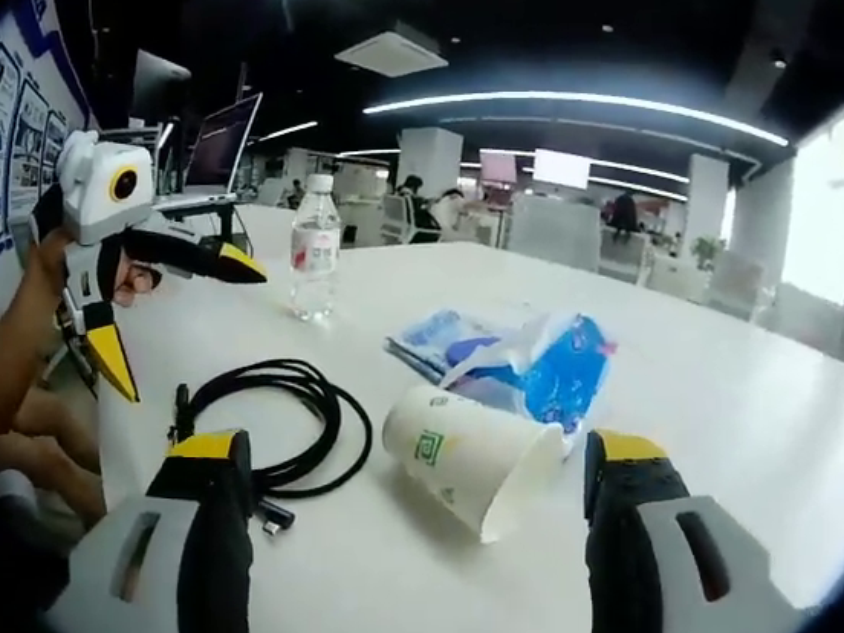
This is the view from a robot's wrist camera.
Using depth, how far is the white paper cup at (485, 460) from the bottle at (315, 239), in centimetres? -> 30.1 centimeters
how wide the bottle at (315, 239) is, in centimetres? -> 5.5 centimeters
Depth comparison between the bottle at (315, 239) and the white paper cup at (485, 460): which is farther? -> The bottle
